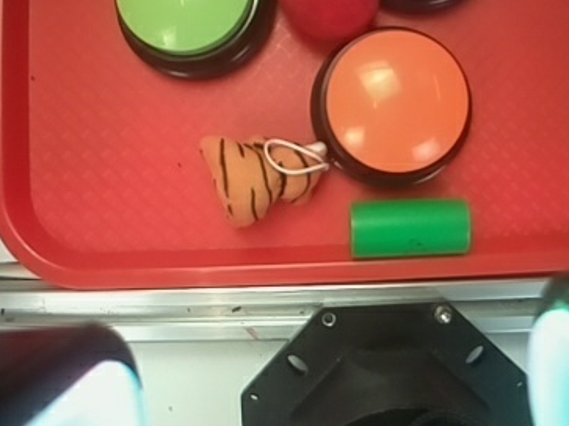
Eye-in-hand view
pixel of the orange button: (395, 101)
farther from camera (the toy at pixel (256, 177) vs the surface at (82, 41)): surface at (82, 41)
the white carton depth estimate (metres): Not in frame.
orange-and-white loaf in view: No.
